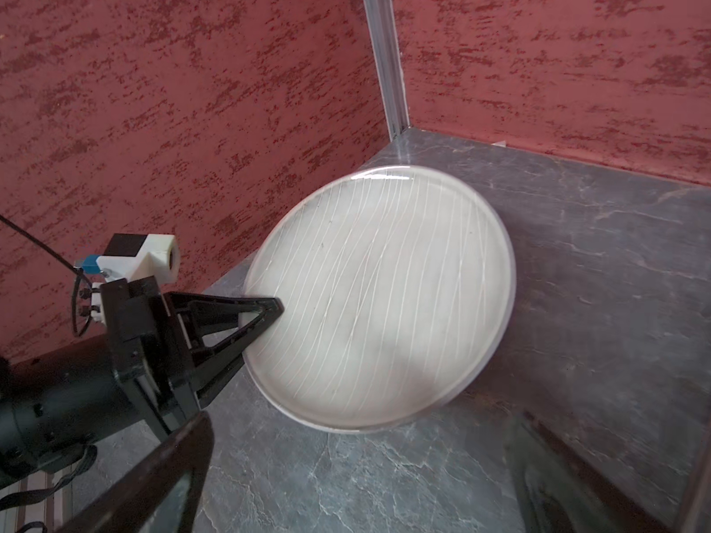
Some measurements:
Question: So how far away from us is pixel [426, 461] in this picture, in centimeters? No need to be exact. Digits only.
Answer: 25

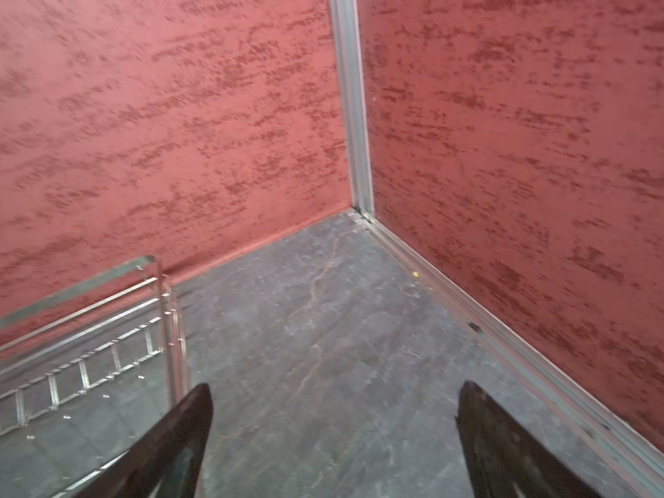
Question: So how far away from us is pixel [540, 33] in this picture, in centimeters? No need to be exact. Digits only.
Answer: 23

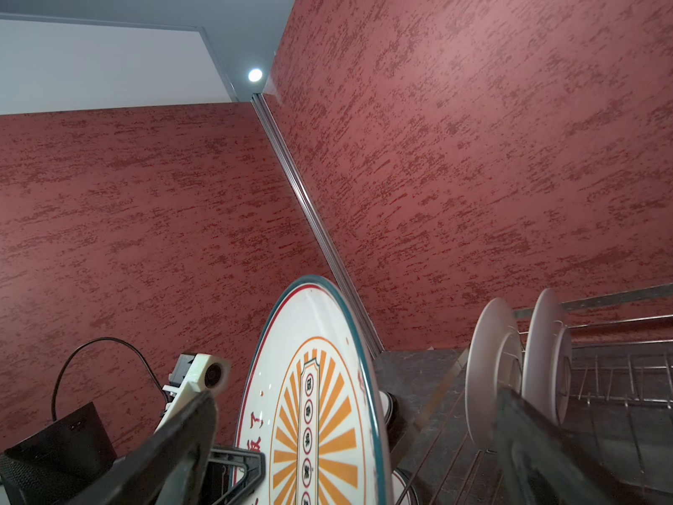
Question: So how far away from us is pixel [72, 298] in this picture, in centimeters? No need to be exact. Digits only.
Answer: 64

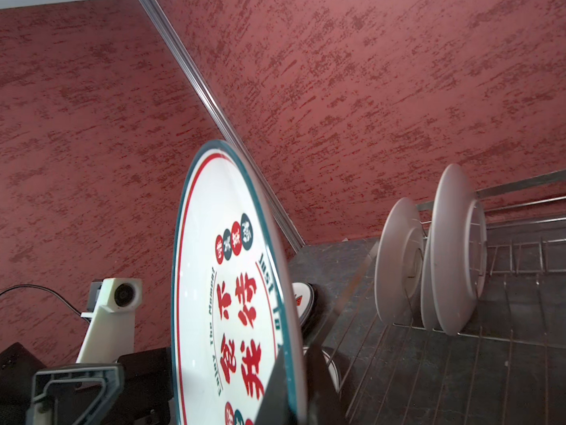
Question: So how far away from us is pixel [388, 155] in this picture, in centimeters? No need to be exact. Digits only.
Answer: 60

